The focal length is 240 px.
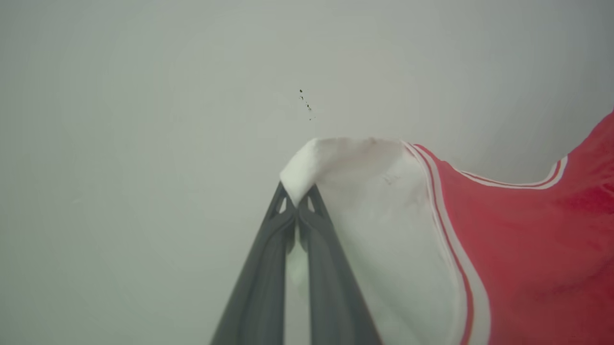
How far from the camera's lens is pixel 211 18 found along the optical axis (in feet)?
1.20

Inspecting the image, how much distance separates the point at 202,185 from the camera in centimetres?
38.4

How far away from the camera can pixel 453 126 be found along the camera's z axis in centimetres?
48.7

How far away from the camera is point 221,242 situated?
0.39 metres

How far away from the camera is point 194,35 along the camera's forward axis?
14.31 inches

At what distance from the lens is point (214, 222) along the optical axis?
386 mm

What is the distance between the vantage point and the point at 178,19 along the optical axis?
35.3 cm
